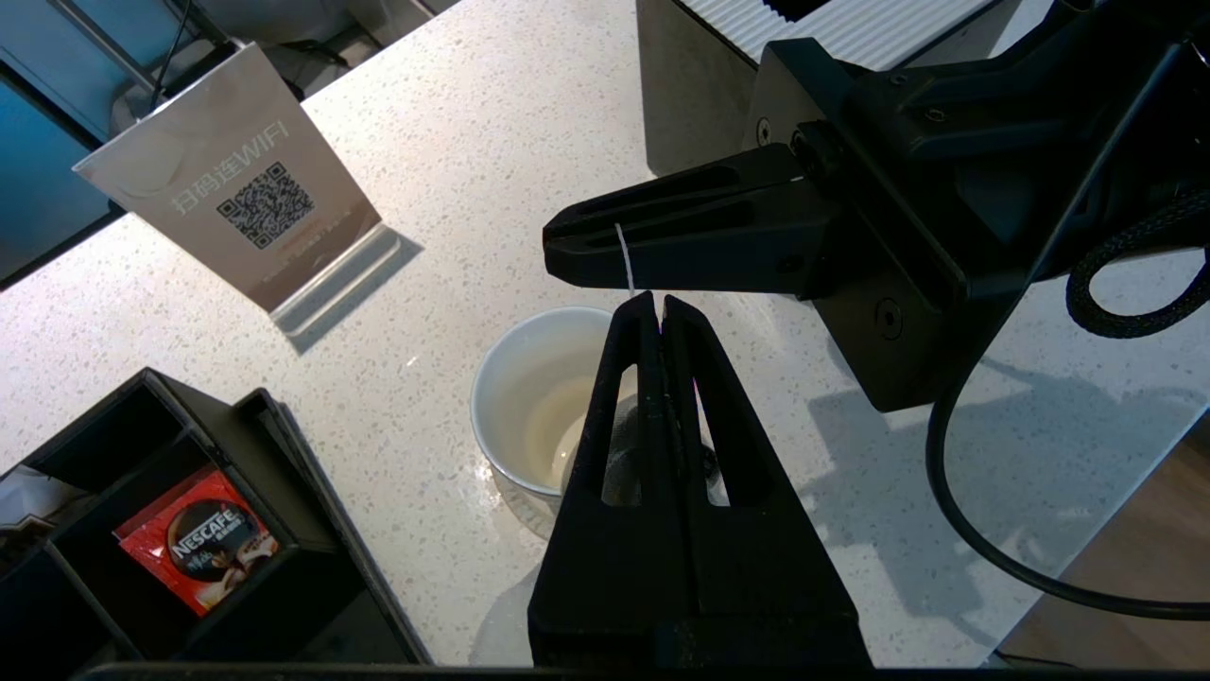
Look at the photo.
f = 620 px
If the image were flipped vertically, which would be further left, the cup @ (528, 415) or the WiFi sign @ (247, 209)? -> the WiFi sign
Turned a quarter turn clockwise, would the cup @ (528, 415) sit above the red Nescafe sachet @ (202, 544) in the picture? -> no
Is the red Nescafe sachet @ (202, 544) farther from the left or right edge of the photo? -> right
